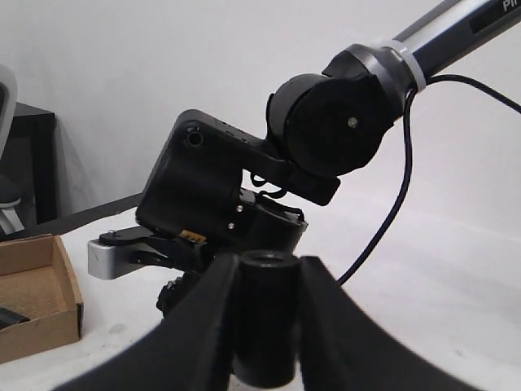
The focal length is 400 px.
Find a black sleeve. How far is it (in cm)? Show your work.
Pixel: (262, 314)
Endpoints: (239, 317), (296, 321)
Size in pixels = sqrt((296 - 239)^2 + (321 - 317)^2) = 57 px
Actual size: about 1.5 cm
Distance from the camera = focal length * actual size / size in pixels = 400 * 1.5 / 57 = 10.5 cm
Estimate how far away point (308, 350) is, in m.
0.097
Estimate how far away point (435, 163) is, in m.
0.743
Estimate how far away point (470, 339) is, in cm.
43.1
